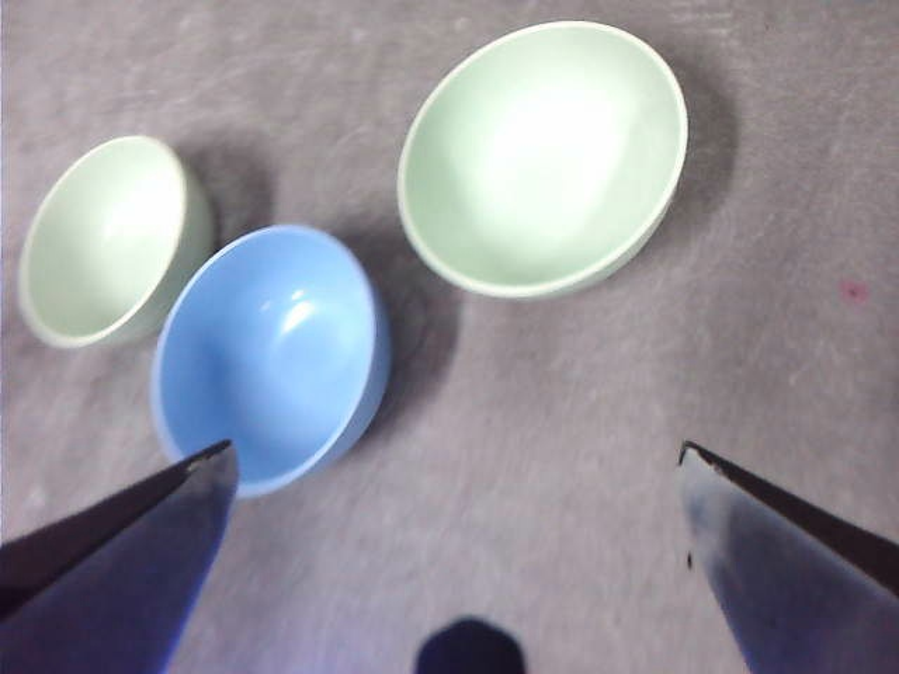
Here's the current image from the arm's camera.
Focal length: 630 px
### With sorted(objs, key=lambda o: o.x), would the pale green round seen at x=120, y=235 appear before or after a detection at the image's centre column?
Before.

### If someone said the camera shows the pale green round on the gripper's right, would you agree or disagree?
Disagree.

